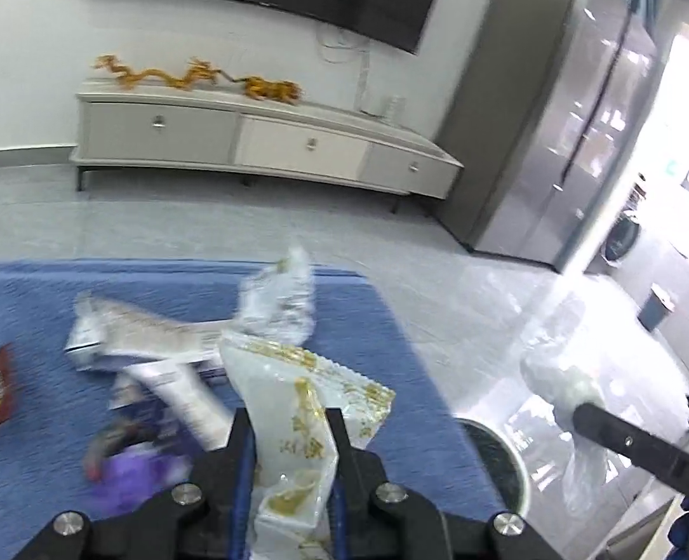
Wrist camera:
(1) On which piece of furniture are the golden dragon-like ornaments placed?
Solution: On the low cabinet
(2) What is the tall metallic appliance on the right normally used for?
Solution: Keeping food cold
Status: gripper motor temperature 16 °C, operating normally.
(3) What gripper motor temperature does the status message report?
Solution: 16 °C
(4) Determine the distance from the crumpled white bag at pixel 282,296 to the low TV cabinet at pixel 263,144.
Solution: approx. 4.3ft
(5) need distance the spot at pixel 459,552 to the purple scrap at pixel 140,471
Solution: approx. 0.6ft
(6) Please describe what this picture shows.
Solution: A black gripper holds a crumpled wrapper above a blue cloth-covered surface strewn with other wrappers, in a room with a low cabinet, a wall-mounted screen and a tall metallic refrigerator.
